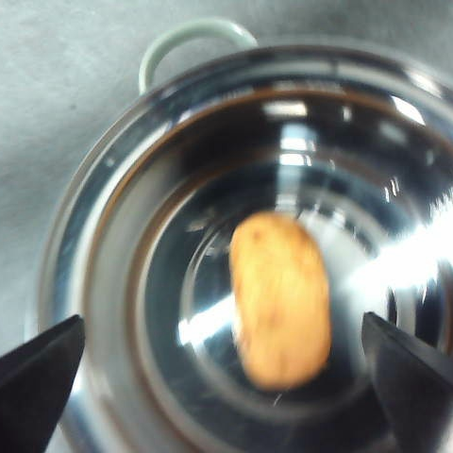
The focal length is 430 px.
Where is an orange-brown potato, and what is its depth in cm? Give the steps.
Location: (280, 300)
Edge pixels: (275, 211), (287, 388)
Size in pixels = sqrt((287 - 275)^2 + (388 - 211)^2) = 177 px
Real size: about 9.4 cm
Distance = focal length * real size / size in pixels = 430 * 9.4 / 177 = 22.8 cm
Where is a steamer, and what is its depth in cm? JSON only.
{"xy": [128, 236], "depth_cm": 22.8}
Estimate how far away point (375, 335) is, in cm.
11.5
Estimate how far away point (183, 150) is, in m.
0.22
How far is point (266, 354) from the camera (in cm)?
21.6
